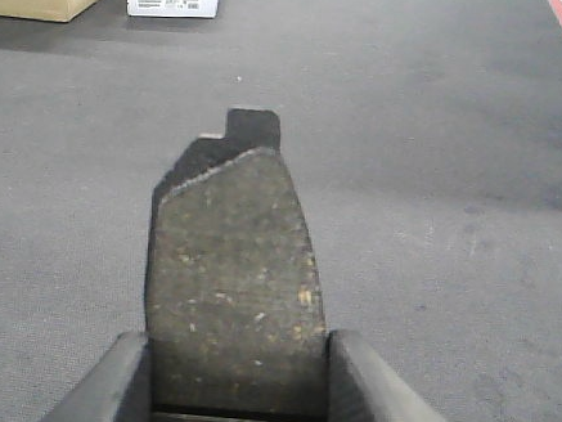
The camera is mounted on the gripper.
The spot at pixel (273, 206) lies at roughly 11.6cm from the camera.
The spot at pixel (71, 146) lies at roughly 68.6cm from the camera.
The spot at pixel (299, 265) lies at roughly 11.6cm from the camera.
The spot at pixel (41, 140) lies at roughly 69.1cm from the camera.
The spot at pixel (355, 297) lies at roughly 51.5cm from the camera.
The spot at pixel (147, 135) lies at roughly 71.1cm from the camera.
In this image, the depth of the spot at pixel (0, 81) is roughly 80.9cm.
